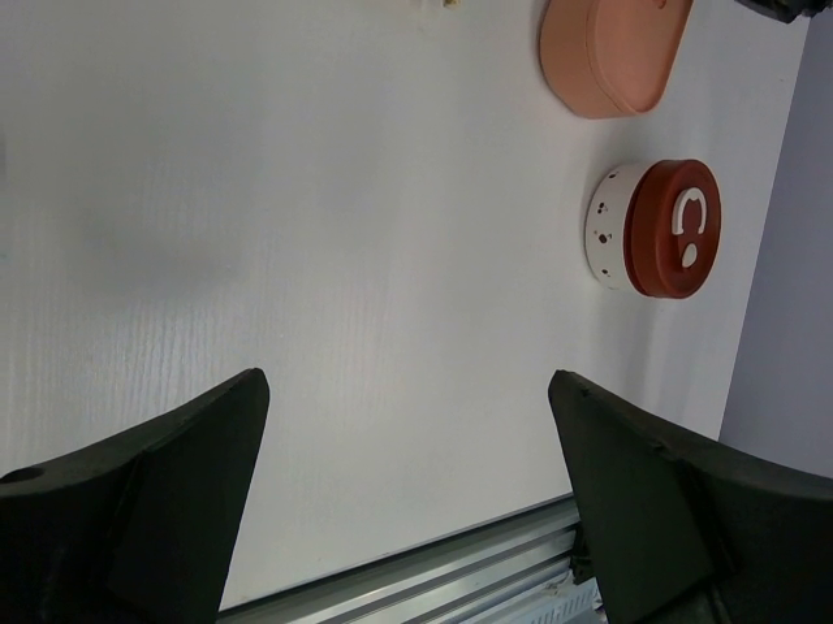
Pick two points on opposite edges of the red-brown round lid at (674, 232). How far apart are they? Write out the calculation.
Actual size ≈ 10.8 cm
Opposite edges: (674, 161), (674, 297)
Size in the image = 297 - 161 = 136 px
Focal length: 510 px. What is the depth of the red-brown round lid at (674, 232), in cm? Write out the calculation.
Depth = focal length * actual size / size in the image = 510 * 10.8 / 136 = 40.5 cm
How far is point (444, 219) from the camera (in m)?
0.34
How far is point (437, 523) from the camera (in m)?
0.39
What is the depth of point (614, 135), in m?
0.43
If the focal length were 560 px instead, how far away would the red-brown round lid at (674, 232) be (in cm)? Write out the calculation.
Depth = focal length * actual size / size in the image = 560 * 10.8 / 136 = 44.5 cm
